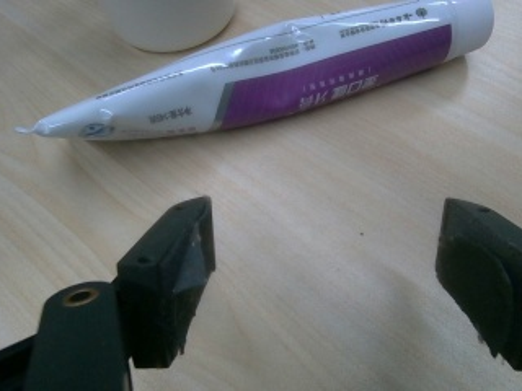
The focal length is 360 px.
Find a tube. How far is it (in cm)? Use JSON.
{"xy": [274, 69], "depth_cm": 14.6}
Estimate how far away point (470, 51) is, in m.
0.169
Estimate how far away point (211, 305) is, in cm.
12.4
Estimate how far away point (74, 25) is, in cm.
20.6
